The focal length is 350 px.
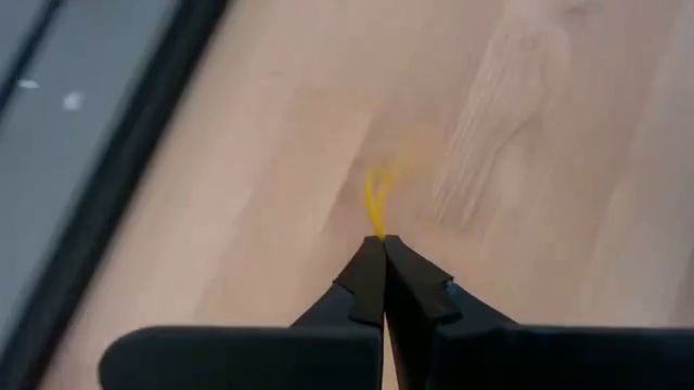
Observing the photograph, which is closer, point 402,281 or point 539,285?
point 402,281

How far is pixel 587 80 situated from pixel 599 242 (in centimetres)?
9.1

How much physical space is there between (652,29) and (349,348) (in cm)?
26.3

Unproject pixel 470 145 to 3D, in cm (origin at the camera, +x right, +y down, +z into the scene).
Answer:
(6.7, -3.0, 19.7)

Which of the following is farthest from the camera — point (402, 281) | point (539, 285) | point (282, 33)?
point (282, 33)

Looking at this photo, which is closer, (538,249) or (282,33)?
(538,249)

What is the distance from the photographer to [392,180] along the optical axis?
0.196 m

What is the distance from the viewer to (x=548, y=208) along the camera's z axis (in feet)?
0.621

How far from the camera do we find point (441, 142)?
7.78 inches

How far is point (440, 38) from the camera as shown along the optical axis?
206 millimetres

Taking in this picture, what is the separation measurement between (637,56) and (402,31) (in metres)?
0.133

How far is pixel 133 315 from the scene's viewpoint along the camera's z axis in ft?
0.637

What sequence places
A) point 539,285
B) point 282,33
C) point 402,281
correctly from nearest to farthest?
point 402,281 → point 539,285 → point 282,33

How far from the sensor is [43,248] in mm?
185

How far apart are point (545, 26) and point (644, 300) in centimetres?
16.0

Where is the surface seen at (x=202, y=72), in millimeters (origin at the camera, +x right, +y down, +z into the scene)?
(-89, -77, 212)

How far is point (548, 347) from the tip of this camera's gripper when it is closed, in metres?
0.076

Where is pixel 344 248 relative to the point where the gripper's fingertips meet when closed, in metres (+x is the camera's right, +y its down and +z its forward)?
(-0.013, 0.008, 0.083)

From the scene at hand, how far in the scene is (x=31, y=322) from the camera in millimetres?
183

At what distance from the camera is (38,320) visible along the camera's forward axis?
0.602ft

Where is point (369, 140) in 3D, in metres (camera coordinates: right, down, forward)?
(0.011, -0.033, 0.200)

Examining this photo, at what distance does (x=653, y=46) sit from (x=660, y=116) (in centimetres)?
4.2

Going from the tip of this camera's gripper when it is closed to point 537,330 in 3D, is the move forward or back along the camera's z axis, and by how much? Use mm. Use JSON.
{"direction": "back", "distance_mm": 74}

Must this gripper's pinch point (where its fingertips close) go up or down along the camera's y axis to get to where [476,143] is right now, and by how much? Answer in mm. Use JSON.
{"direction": "up", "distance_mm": 50}

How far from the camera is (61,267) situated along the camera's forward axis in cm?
18.6

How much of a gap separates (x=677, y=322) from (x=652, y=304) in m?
0.014
